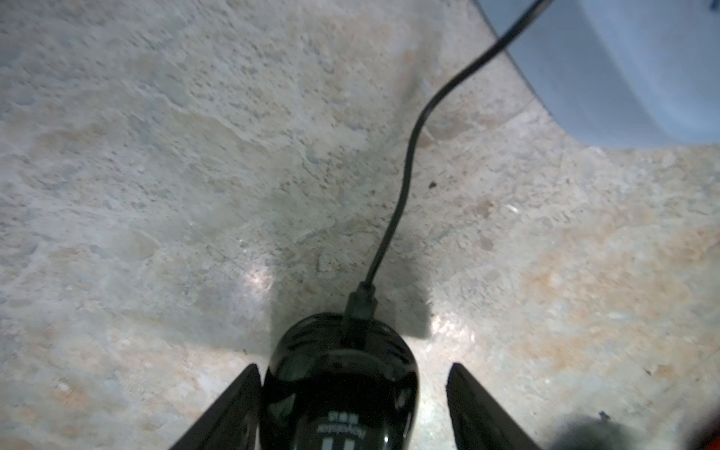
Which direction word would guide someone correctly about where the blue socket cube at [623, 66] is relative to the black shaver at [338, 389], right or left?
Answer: right
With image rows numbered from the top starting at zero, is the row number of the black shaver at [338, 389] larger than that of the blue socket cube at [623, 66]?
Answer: yes
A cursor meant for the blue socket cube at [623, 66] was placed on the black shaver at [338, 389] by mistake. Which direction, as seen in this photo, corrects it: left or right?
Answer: right
